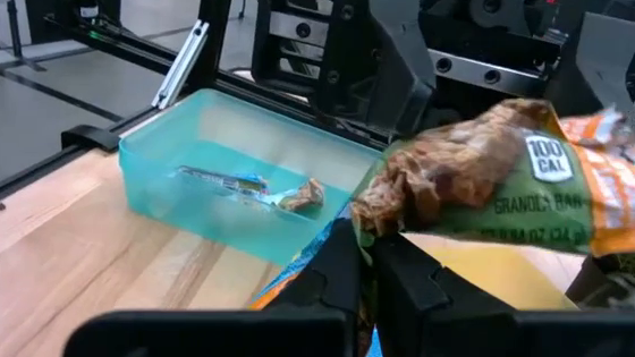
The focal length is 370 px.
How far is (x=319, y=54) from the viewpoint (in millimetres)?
166

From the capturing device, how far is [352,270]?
0.238 ft

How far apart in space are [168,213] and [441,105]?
0.267 meters

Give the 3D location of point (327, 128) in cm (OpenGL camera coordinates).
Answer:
(1.6, 8.1, -59.2)

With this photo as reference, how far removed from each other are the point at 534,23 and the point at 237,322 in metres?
0.173

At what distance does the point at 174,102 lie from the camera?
54.9cm

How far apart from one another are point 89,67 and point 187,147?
8.123 feet

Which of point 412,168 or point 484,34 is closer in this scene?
point 412,168

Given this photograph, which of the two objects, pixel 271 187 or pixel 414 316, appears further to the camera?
pixel 271 187

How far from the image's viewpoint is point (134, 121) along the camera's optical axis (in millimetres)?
478

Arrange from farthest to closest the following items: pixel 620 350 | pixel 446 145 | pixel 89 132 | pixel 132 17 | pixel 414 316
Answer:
pixel 132 17 → pixel 89 132 → pixel 446 145 → pixel 414 316 → pixel 620 350

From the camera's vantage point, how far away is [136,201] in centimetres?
33.4

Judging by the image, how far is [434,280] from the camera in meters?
0.068

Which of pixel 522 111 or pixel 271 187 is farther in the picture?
pixel 271 187

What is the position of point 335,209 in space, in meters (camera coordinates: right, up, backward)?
(0.022, -0.037, -0.451)

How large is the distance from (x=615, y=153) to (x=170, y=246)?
1.058 ft

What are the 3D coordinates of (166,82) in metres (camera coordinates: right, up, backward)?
(-0.219, 0.140, -0.533)

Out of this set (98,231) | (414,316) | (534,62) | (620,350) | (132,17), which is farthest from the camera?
(132,17)

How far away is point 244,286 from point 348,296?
273 millimetres

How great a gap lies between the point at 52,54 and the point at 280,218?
9.323 ft

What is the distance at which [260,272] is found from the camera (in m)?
0.334

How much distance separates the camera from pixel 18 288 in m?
0.257

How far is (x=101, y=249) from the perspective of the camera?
11.89 inches
